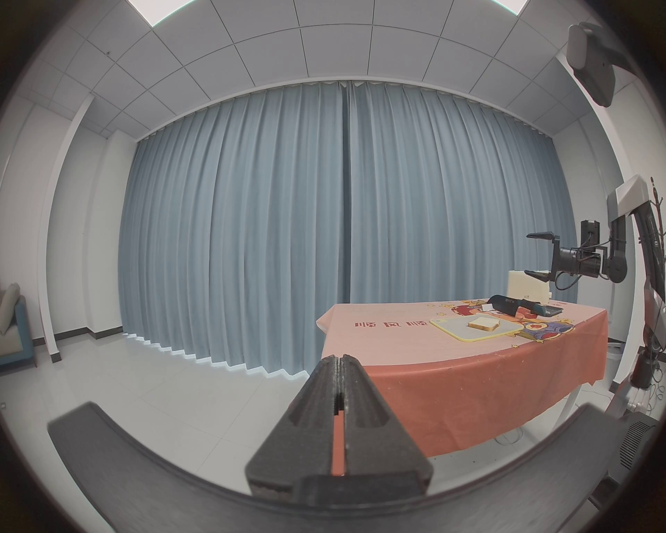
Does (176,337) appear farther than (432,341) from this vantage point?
Yes

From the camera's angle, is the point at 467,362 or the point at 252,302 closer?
the point at 467,362

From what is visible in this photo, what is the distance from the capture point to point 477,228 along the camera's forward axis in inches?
51.66

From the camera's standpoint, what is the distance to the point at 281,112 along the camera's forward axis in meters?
1.374

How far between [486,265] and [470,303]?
34.31 inches

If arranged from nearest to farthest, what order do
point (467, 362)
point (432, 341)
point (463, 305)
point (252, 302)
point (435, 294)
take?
1. point (467, 362)
2. point (432, 341)
3. point (463, 305)
4. point (435, 294)
5. point (252, 302)

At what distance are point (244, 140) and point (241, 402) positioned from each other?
222.2cm

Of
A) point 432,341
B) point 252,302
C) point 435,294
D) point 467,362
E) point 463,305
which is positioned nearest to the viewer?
point 467,362

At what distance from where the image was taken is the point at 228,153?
1408mm

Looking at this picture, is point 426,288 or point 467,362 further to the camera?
point 426,288

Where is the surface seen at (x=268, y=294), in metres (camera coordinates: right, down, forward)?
(-0.512, 0.228, 1.378)

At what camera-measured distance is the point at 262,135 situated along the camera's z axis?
140.0 centimetres

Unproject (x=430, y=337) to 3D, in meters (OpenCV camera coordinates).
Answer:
(0.248, 0.182, 0.404)

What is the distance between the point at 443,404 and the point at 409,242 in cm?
121.6

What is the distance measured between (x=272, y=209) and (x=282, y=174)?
31.6 cm

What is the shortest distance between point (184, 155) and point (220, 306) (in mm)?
1709

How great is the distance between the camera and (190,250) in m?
1.406

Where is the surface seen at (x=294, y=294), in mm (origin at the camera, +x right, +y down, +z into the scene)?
(-301, 223, 1372)

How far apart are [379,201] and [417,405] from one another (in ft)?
4.307

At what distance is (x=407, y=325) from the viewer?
0.512 metres

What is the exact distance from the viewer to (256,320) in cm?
141.2

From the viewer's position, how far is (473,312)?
58.5 centimetres

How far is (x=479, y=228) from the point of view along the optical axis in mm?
1306
